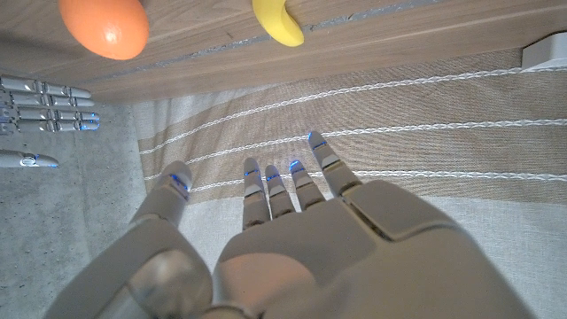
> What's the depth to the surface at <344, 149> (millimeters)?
around 546 mm
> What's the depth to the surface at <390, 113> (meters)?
around 0.501 m
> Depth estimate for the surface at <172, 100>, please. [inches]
around 30.6 in
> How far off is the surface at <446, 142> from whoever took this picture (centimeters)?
around 46.2 cm
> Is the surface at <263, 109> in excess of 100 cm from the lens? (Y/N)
N
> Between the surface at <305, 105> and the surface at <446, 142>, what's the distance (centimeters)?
around 35.2 cm
